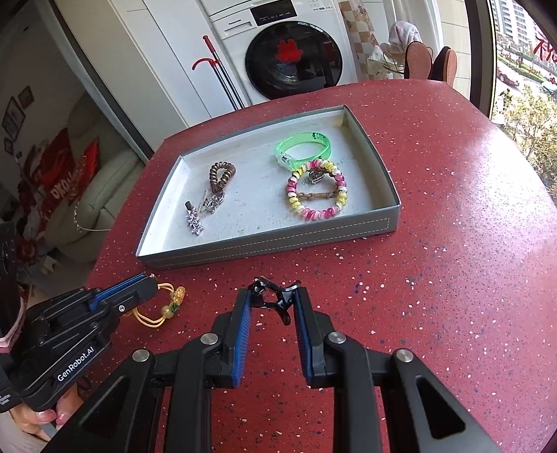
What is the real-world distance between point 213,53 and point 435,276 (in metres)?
1.057

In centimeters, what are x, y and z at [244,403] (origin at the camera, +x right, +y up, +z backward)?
(-2.7, -14.3, -14.1)

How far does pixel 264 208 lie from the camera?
0.847 feet

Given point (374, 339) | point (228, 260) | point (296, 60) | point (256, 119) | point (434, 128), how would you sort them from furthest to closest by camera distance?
point (296, 60) > point (256, 119) > point (434, 128) > point (228, 260) > point (374, 339)

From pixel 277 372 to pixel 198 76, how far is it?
134.2 centimetres

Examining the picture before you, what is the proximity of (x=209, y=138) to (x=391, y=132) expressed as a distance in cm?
35.6

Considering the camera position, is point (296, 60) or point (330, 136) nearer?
point (330, 136)

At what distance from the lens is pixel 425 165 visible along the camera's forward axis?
0.750 ft

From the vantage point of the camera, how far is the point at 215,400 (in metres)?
0.147

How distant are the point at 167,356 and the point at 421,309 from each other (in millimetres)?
175

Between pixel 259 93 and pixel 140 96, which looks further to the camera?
pixel 259 93

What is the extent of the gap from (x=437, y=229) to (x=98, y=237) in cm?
130.7

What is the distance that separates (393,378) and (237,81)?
130.1cm

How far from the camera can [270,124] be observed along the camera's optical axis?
0.326 m

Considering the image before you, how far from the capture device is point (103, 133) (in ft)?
3.453

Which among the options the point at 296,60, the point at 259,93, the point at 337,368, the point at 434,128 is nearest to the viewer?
the point at 337,368

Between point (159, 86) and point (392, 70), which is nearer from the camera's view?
point (392, 70)

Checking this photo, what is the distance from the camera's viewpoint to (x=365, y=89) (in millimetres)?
390

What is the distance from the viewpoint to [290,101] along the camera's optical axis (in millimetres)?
439

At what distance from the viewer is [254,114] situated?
1.470 feet

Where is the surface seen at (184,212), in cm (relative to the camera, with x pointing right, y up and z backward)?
(-13.6, 2.1, -30.9)

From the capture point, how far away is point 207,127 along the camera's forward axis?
1.623 ft

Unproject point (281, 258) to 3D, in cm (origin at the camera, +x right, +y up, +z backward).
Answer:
(0.3, -3.1, -21.6)
